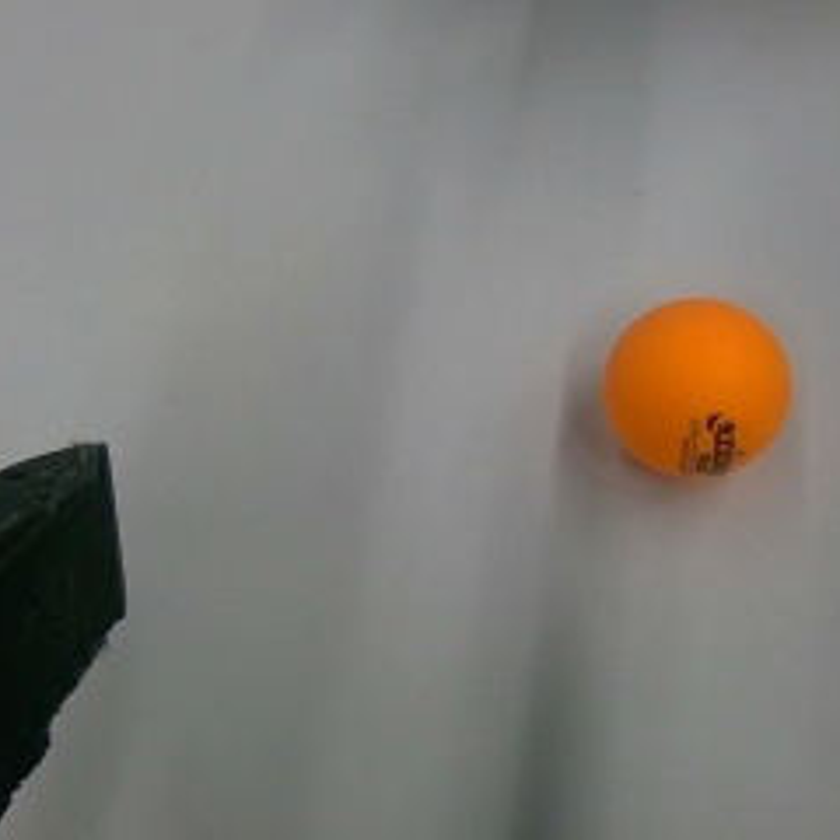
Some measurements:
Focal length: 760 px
Along the camera's viewing axis, the orange ball is six inches out.
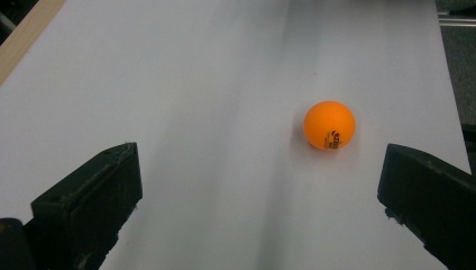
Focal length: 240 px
Along the camera's viewing axis, the orange ball is seven inches out.
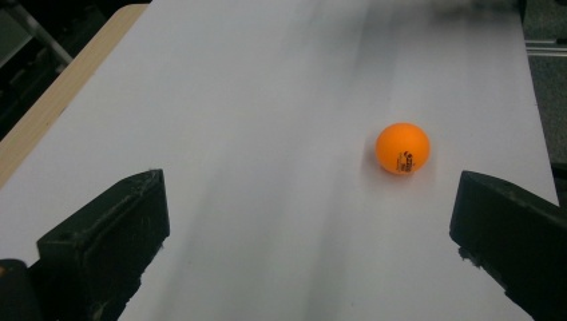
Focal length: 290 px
Along the camera's viewing axis, the orange ball is eight inches out.
